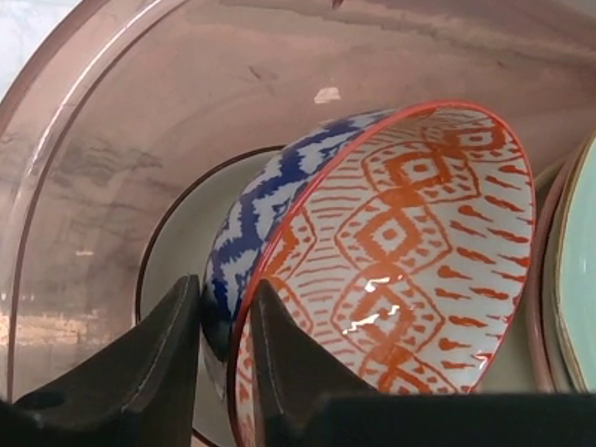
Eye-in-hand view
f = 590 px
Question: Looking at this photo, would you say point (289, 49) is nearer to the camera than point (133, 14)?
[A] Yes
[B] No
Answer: [B]

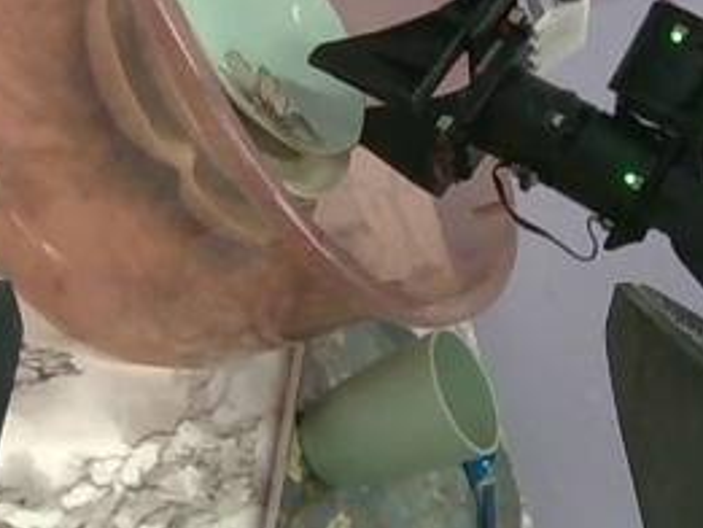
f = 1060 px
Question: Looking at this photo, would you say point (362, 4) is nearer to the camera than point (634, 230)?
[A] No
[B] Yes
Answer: [A]

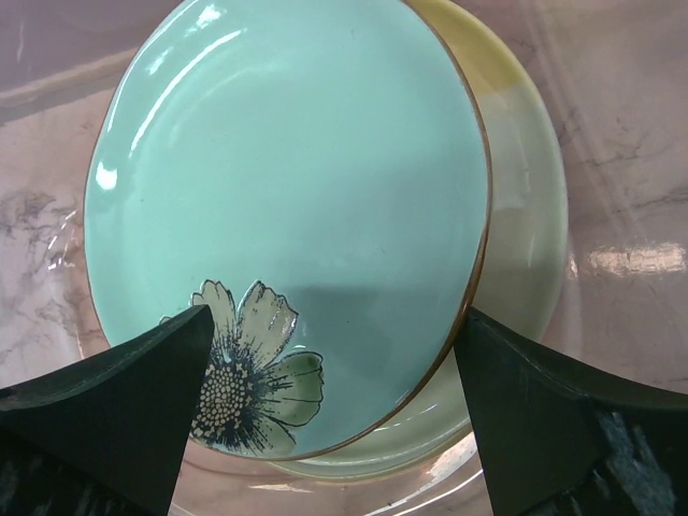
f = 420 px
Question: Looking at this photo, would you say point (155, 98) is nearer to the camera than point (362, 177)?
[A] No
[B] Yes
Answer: [A]

